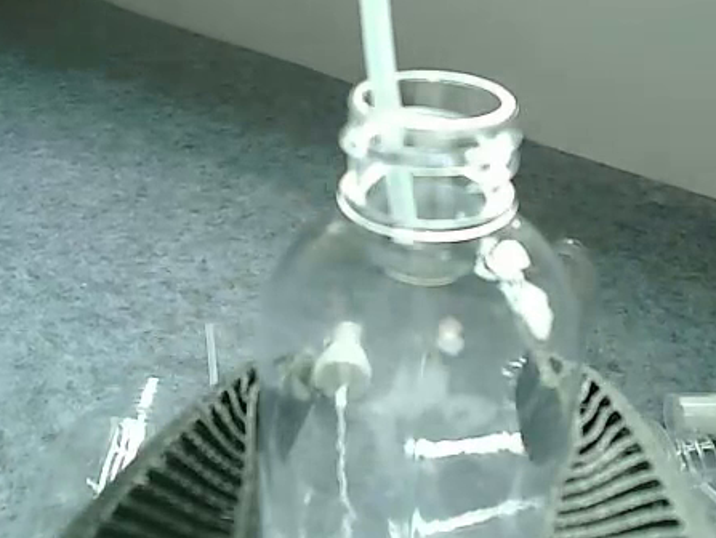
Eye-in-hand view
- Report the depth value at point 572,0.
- Looks like 44.1 cm.
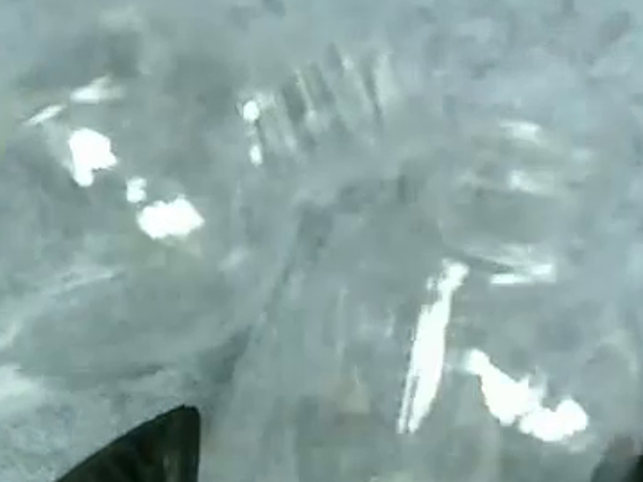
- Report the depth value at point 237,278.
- Looks like 11.2 cm.
